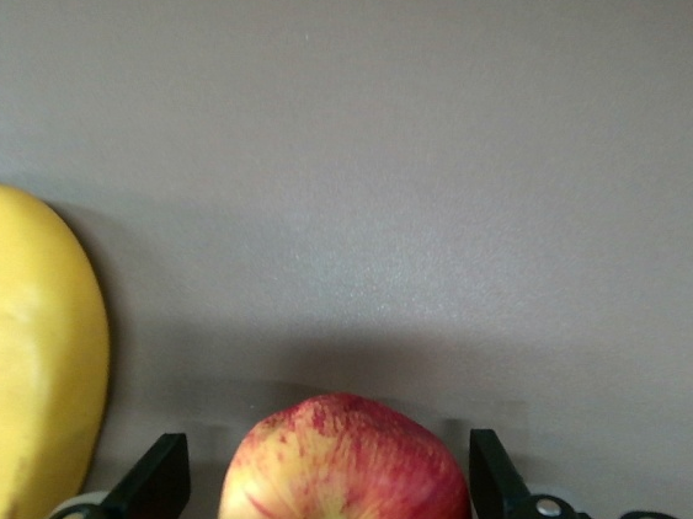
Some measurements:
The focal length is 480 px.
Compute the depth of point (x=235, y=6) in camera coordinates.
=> 18.1 centimeters
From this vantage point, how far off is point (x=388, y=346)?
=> 16.5 centimeters
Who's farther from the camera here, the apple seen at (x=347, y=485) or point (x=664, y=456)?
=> point (x=664, y=456)
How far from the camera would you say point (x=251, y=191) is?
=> 17.3 centimeters
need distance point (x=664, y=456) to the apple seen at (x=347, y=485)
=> 11.6 centimeters
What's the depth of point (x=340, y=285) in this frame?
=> 16.8 centimeters
